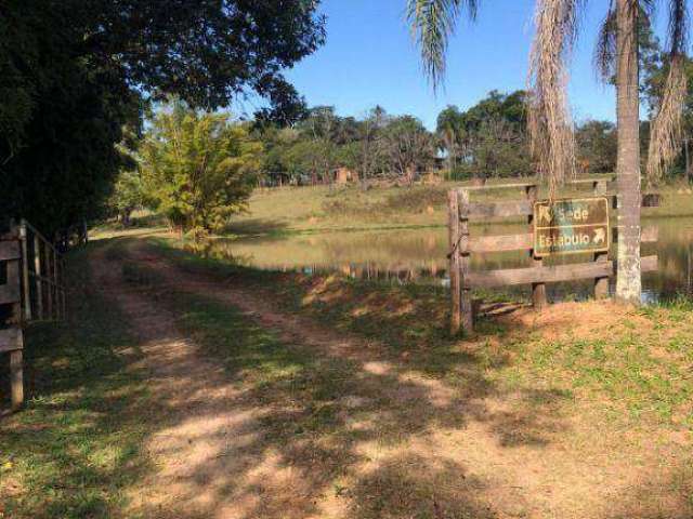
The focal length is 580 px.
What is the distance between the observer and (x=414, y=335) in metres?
8.38

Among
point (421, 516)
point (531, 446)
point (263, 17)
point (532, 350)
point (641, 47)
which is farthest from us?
point (263, 17)

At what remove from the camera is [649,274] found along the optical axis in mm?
16969

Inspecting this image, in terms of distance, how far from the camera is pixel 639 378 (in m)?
5.71

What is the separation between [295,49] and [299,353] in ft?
24.4

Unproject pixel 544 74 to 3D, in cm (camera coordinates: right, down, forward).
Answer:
(241, -227, 706)

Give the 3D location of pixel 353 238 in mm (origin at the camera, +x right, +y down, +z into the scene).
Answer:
(480, -1439, 39375)

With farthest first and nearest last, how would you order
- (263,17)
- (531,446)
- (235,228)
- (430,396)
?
(235,228), (263,17), (430,396), (531,446)

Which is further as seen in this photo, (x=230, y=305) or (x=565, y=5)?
(x=230, y=305)

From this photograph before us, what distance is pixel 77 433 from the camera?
499 centimetres

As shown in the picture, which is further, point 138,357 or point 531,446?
point 138,357

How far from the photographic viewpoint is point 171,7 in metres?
9.93

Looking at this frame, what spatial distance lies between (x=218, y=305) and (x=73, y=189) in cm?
429

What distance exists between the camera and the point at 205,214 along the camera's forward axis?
38.9m

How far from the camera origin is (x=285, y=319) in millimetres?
10359

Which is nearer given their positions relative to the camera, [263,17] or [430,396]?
[430,396]

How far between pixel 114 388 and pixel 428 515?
13.6ft

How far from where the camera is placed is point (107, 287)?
617 inches

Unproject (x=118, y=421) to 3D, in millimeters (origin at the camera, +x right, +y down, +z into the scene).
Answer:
(-2097, 1489, 5316)

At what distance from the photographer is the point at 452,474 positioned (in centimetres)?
404

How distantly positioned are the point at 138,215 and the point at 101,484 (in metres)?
73.0

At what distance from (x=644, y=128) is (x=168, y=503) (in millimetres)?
53863

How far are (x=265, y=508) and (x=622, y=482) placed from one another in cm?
236
